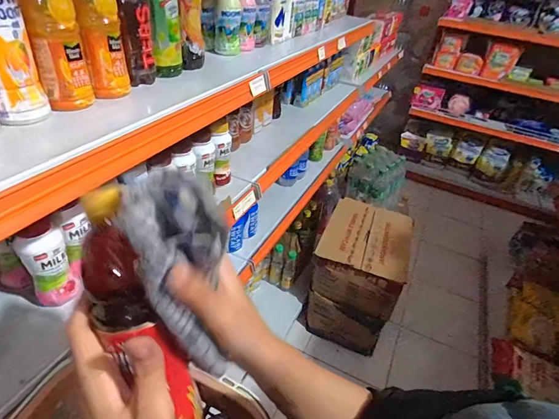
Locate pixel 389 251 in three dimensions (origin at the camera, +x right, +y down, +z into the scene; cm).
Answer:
(38.5, 14.8, 124.0)

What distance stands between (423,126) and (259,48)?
1.811 metres

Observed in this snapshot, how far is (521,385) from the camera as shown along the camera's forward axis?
1129mm

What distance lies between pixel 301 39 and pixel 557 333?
1221mm

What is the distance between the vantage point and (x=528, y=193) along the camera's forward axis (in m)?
2.127

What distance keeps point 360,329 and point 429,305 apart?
0.339 meters

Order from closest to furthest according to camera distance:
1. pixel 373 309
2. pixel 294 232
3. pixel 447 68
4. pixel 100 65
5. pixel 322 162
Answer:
pixel 100 65 < pixel 373 309 < pixel 294 232 < pixel 322 162 < pixel 447 68

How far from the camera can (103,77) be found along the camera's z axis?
0.461m

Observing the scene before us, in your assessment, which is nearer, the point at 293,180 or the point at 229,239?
the point at 229,239

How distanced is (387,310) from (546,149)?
1.526 meters

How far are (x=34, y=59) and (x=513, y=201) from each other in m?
2.495

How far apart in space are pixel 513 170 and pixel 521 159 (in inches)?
3.01

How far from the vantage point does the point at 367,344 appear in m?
1.261

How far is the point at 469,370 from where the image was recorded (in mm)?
1298

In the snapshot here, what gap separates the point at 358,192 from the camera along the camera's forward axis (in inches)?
60.13

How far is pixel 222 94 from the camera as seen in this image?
0.579m

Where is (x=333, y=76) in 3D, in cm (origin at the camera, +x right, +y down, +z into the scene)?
(21.0, -52.0, 138.1)

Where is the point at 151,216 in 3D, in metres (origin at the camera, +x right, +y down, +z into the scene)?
(-0.073, 0.004, 0.203)

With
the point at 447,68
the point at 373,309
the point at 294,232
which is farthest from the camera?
the point at 447,68

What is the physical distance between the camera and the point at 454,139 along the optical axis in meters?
2.243

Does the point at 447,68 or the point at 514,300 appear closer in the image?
the point at 514,300

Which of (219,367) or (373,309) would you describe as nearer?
(219,367)

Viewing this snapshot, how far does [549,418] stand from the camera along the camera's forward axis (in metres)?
0.220
